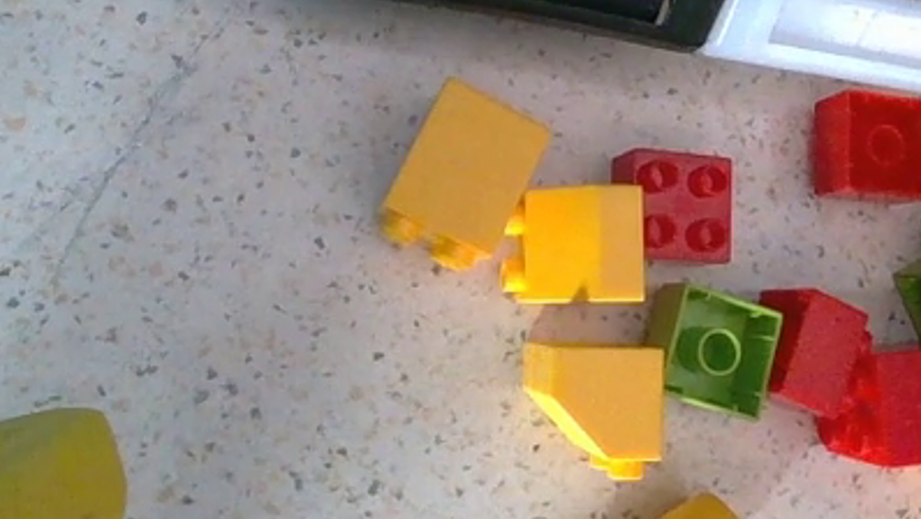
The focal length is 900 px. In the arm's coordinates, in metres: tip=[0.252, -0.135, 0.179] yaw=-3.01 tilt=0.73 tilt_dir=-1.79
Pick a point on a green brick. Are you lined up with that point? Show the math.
Green brick: pixel (716, 337)
Where the gripper would land, going straight down: (386, 370)
Gap right in the image ≈ 0.092 m
Gap up in the image ≈ 0.009 m
Image right, in the arm's axes = (cos(yaw), sin(yaw)) = (cos(-3.01), sin(-3.01)) = (-0.991, -0.131)
Image up, in the arm's axes = (-sin(yaw), cos(yaw)) = (0.131, -0.991)
Move = gap right · image right + gap up · image up = 0.092 · (-0.991, -0.131) + 0.009 · (0.131, -0.991) = (-0.090, -0.021) m
New position = tip + move = (0.252, -0.135) + (-0.090, -0.021) = (0.162, -0.156) m
Length of the move = √((-0.090)² + (-0.021)²) = 0.092 m
Lined up (within 0.02 m)? 0.092 ≥ 0.02, so no
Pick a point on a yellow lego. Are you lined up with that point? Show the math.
Yellow lego: pixel (463, 177)
Where the gripper would land, going straight down: (386, 370)
Gap right in the image ≈ 0.015 m
Gap up in the image ≈ 0.051 m
Image right, in the arm's axes = (cos(yaw), sin(yaw)) = (cos(-3.01), sin(-3.01)) = (-0.991, -0.131)
Image up, in the arm's axes = (-sin(yaw), cos(yaw)) = (0.131, -0.991)
Move = gap right · image right + gap up · image up = 0.015 · (-0.991, -0.131) + 0.051 · (0.131, -0.991) = (-0.008, -0.053) m
New position = tip + move = (0.252, -0.135) + (-0.008, -0.053) = (0.244, -0.188) m
Length of the move = √((-0.008)² + (-0.053)²) = 0.054 m
Lined up (within 0.02 m)? 0.054 ≥ 0.02, so no
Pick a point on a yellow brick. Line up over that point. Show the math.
Yellow brick: pixel (581, 235)
Where the gripper would land, going straight down: (386, 370)
Gap right in the image ≈ 0.048 m
Gap up in the image ≈ 0.036 m
Image right, in the arm's axes = (cos(yaw), sin(yaw)) = (cos(-3.01), sin(-3.01)) = (-0.991, -0.131)
Image up, in the arm's axes = (-sin(yaw), cos(yaw)) = (0.131, -0.991)
Move = gap right · image right + gap up · image up = 0.048 · (-0.991, -0.131) + 0.036 · (0.131, -0.991) = (-0.043, -0.042) m
New position = tip + move = (0.252, -0.135) + (-0.043, -0.042) = (0.209, -0.177) m
Length of the move = √((-0.043)² + (-0.042)²) = 0.060 m
Lined up already (within 0.02 m)? 0.060 ≥ 0.02, so no
